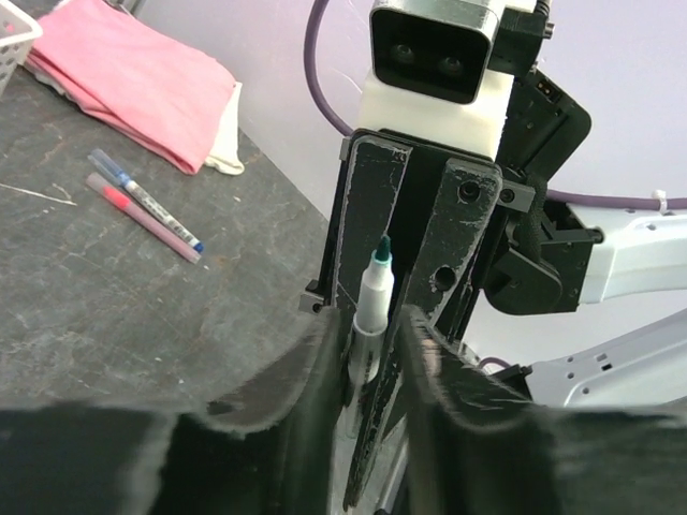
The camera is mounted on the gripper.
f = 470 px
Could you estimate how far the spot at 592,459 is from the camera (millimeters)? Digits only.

30

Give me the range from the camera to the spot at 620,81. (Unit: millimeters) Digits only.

563

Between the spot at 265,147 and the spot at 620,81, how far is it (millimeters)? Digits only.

515

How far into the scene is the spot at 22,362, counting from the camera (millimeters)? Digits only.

298

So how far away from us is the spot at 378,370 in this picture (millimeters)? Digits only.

156

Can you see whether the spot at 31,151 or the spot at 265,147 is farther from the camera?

spot at 265,147

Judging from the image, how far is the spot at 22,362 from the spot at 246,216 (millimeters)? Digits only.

305

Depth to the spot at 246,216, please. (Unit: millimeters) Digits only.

569

